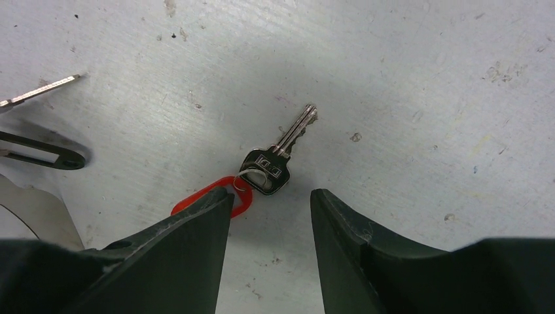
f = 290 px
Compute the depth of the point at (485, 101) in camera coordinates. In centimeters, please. 14.3
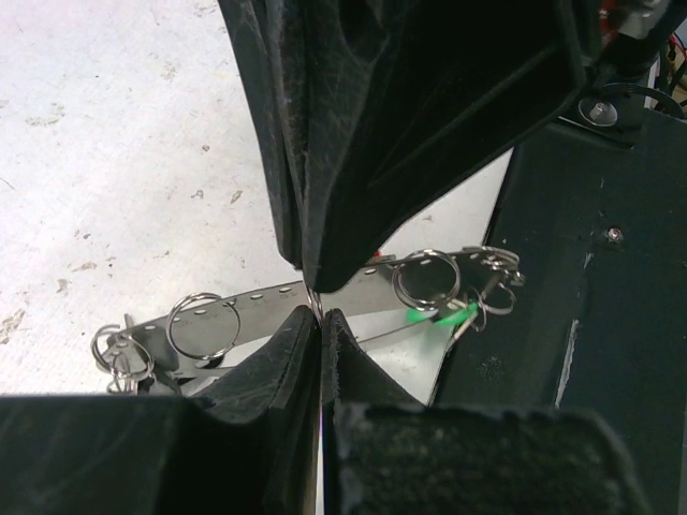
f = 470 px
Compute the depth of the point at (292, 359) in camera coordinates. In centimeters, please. 9.7
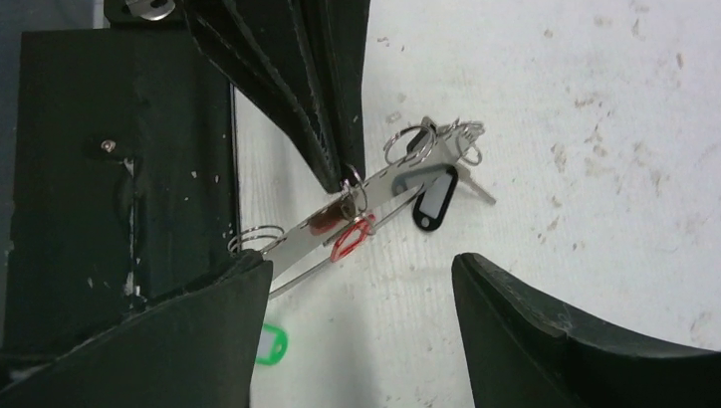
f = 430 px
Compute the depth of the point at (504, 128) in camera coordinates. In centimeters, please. 31.1
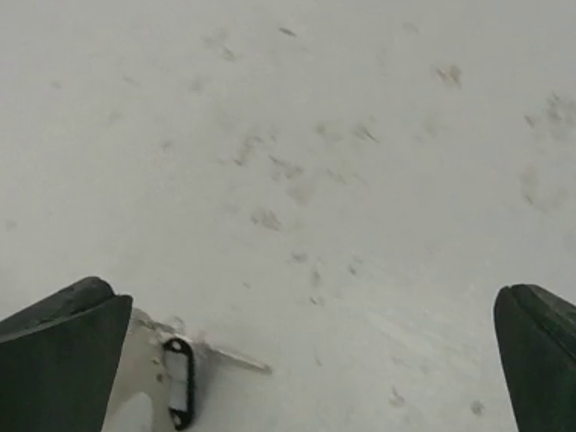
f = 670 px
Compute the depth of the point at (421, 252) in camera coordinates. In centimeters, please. 34.0
